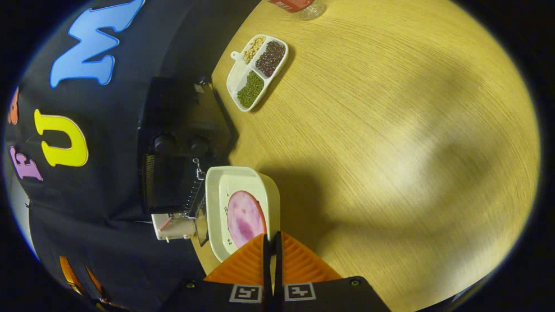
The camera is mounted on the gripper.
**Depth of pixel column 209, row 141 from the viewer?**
~12.1 inches.

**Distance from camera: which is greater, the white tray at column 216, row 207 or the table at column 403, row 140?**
The white tray.

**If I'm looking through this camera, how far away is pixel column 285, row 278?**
~2.9 inches.

